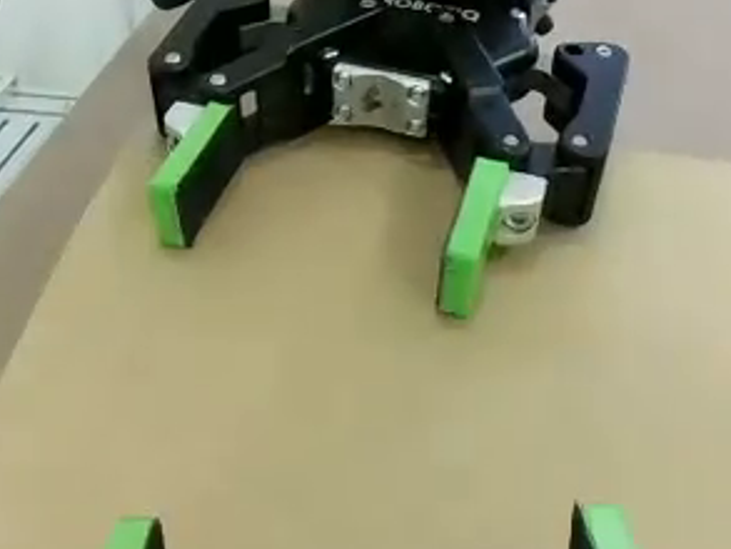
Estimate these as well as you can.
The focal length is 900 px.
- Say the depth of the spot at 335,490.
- 179mm
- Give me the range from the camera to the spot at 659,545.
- 169mm
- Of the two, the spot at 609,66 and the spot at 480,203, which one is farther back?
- the spot at 609,66
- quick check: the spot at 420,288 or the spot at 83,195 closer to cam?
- the spot at 420,288
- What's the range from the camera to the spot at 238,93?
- 255mm
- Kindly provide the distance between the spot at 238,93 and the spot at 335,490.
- 126mm
